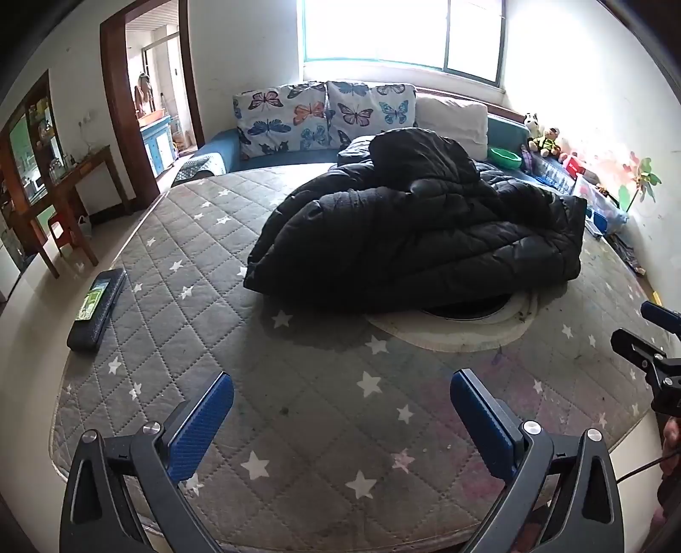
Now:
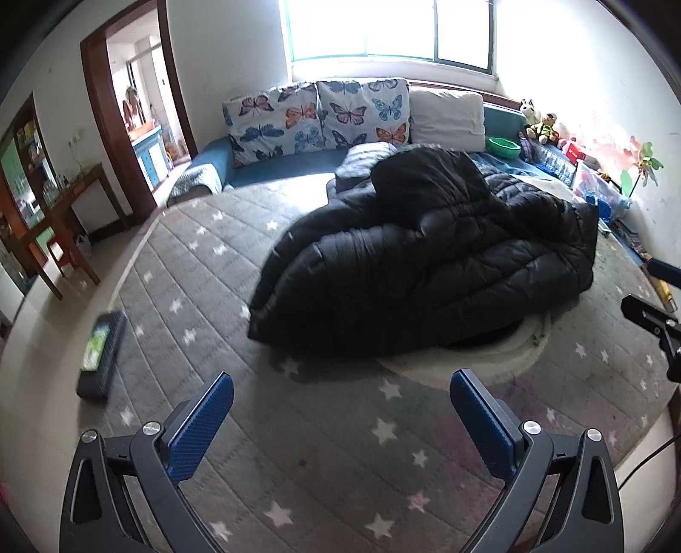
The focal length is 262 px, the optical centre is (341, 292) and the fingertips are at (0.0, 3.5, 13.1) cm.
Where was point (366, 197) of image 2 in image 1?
[364, 168]
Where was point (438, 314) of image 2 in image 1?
[426, 275]
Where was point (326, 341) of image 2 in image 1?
[318, 292]
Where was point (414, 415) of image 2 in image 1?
[400, 371]
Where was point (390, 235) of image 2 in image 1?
[383, 193]
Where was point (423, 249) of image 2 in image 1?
[413, 212]
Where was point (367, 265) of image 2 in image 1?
[361, 216]
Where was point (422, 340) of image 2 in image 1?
[411, 299]
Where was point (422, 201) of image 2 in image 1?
[414, 171]
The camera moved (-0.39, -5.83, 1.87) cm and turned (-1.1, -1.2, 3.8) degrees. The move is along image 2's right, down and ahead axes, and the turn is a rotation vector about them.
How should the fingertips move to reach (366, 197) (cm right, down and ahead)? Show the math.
In image 1: (364, 168)
Lens distortion: too large to triangulate
Estimated depth ~ 29.7 cm
Right of the camera ~ 3.0 cm
Down from the camera ~ -11.4 cm
Offset = (right, down, depth) - fingertips = (3.0, -11.4, 29.7) - (0.0, 3.5, 13.1) = (3.0, -14.9, 16.6) cm
Between the fingers? no
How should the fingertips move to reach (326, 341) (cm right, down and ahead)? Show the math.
In image 1: (318, 292)
Lens distortion: small
With the camera's turn undone = (318, 292) rotated by (1.1, 1.2, -3.8) degrees = (323, 288)
Parallax in y = 288 - 341 = -53 px
Pixels from centre = 288 - 292 = -4 px
Depth = (focal length * move down - pixels from centre * move ahead) / parallax = (262 * (-5.83) - (-4) * 1.87) / (-53) = (-1527.46 - (-7.48)) / (-53) = -1519.98 / (-53) = 28.7 cm
Right of the camera = (x - centre x) * depth / focal length = (326 - 341) * 28.7 / 262 = -1.6 cm
Down from the camera = (y - centre y) * depth / focal length = (341 - 292) * 28.7 / 262 = 5.4 cm
Offset = (right, down, depth) - fingertips = (-1.6, 5.4, 28.7) - (0.0, 3.5, 13.1) = (-1.6, 1.9, 15.6) cm
Between the fingers? no
